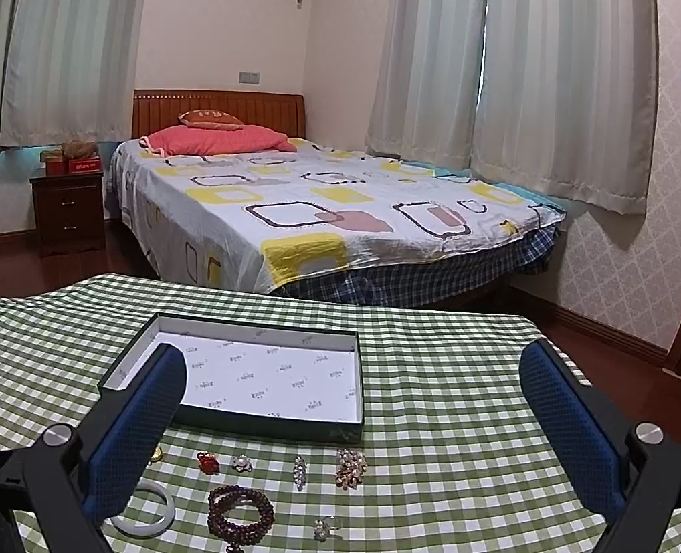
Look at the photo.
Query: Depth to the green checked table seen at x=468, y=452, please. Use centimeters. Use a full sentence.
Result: The range from the camera to the green checked table seen at x=468, y=452 is 44.2 cm.
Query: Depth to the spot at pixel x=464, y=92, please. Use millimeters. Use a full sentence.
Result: The spot at pixel x=464, y=92 lies at roughly 1857 mm from the camera.
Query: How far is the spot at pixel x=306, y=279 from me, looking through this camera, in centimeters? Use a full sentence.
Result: From the lens, the spot at pixel x=306, y=279 is about 91.0 cm away.
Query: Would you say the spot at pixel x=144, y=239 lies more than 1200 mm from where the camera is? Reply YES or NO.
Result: YES
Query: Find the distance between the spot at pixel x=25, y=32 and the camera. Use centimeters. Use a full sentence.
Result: The spot at pixel x=25, y=32 is at a depth of 154.9 cm.
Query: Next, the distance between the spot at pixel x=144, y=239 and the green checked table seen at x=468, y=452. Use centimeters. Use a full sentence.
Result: The vector from the spot at pixel x=144, y=239 to the green checked table seen at x=468, y=452 has a length of 166.8 cm.
